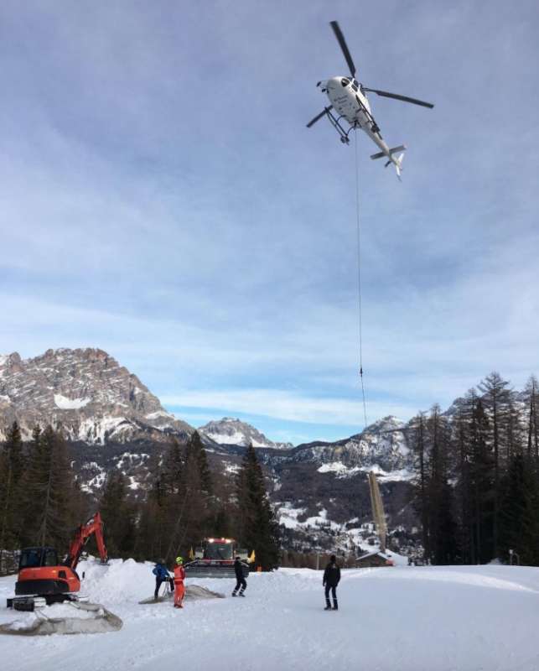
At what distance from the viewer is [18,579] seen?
804 inches

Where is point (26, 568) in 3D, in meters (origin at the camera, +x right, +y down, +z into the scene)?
(-9.55, 9.14, 21.61)

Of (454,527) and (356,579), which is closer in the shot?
(356,579)

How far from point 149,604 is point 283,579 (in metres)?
8.87

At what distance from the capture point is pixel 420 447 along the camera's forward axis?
176 feet

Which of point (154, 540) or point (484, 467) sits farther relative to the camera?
point (154, 540)

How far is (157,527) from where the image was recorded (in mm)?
62938

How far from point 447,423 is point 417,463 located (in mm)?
4988

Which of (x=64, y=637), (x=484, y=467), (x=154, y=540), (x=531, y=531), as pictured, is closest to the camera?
(x=64, y=637)

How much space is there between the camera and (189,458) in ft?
219

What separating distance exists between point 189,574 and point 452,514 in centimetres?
3097

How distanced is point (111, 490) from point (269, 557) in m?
24.6

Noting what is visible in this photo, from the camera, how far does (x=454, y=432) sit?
53188 mm

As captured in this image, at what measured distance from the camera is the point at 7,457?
61.6 metres

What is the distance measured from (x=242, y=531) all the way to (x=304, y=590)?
104 feet

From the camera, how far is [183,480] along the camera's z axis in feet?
213

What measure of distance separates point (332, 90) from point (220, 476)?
192 ft

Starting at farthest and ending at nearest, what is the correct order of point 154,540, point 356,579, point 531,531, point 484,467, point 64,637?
point 154,540
point 484,467
point 531,531
point 356,579
point 64,637

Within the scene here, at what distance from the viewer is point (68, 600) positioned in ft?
66.8

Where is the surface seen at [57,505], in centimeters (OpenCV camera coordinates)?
(-2027, 1622, 5256)

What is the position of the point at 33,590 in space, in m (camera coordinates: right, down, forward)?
(-8.49, 9.20, 19.81)

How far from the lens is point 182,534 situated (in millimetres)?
61062
